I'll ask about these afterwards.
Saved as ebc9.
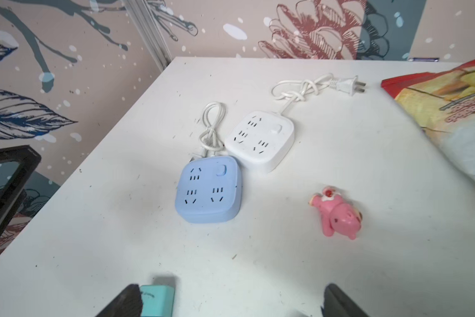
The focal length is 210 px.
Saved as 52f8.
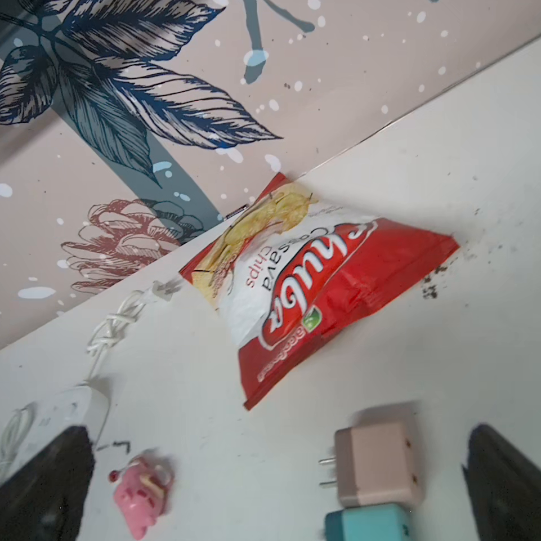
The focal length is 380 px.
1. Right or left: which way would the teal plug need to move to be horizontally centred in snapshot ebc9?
right
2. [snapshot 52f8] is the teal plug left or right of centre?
right
